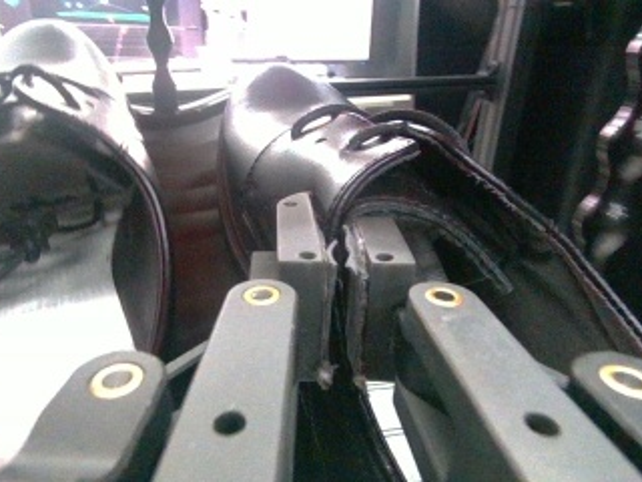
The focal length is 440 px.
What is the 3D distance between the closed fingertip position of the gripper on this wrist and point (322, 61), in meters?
1.654

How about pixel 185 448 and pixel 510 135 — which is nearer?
pixel 185 448

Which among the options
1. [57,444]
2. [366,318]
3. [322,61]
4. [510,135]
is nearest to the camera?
[57,444]

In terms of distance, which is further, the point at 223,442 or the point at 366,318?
the point at 366,318

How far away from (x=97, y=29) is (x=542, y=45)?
4.158 feet

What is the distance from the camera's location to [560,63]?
1160 millimetres

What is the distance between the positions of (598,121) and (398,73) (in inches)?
25.79

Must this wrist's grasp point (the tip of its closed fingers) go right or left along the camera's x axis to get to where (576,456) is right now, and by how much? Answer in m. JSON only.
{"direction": "right", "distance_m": 0.024}

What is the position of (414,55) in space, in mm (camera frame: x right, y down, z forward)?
(301, -602, 1425)

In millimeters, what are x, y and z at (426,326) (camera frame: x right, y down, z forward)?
(17, 14, 72)

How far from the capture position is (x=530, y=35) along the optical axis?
3.867ft

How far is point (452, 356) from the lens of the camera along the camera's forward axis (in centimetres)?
6.5

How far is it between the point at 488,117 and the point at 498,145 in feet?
0.284

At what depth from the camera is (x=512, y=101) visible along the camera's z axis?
1.237m

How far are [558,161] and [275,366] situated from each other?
4.455 feet

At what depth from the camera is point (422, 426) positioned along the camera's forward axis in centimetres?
7.2

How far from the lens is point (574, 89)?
1149 mm

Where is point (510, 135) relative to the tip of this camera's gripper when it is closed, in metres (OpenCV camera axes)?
(0.543, -0.307, 1.174)

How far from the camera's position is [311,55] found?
5.300 ft

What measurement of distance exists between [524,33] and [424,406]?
1341 mm

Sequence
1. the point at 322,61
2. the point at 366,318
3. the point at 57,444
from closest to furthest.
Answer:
1. the point at 57,444
2. the point at 366,318
3. the point at 322,61

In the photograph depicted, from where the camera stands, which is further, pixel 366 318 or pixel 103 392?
pixel 366 318

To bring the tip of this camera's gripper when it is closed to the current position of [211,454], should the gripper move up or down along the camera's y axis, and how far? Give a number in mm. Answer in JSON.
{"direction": "down", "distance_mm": 22}

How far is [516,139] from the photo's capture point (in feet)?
4.275

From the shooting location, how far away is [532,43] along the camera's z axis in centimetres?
119.1

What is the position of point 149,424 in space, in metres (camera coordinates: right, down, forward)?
(-0.021, 0.022, 0.052)
